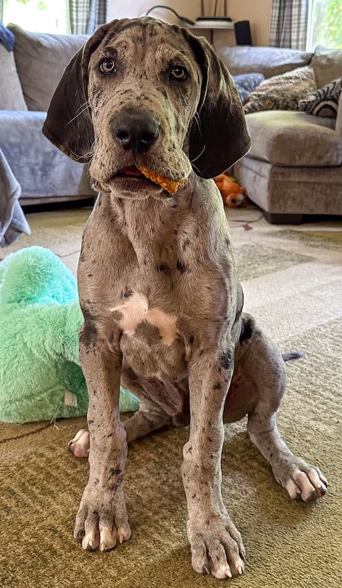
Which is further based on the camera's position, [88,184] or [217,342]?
[88,184]

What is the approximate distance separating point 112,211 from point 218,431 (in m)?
0.59

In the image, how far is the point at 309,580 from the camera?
124 cm

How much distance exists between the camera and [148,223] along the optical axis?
53.5 inches

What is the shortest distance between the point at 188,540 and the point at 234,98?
3.54 ft

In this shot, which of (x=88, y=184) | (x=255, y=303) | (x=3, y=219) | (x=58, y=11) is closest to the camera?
(x=255, y=303)

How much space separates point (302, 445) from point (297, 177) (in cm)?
324

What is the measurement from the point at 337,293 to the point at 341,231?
1.59 m

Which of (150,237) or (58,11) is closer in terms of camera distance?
(150,237)

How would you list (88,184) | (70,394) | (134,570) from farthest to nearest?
(88,184), (70,394), (134,570)

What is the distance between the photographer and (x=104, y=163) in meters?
1.17

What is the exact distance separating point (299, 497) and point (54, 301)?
115 cm

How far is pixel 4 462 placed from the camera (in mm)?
1641

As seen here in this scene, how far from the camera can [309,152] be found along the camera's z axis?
4.49 m

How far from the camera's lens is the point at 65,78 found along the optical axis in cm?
142

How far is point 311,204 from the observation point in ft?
15.4

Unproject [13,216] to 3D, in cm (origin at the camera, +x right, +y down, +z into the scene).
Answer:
(-104, -51, 375)

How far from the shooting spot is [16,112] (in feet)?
16.5

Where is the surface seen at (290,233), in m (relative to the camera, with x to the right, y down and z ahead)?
(0.94, -0.48, 4.46)

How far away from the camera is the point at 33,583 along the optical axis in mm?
1211

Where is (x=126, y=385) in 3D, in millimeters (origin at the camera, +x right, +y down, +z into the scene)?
(-136, 278, 1720)

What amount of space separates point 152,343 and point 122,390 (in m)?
0.54

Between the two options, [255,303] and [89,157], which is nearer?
[89,157]
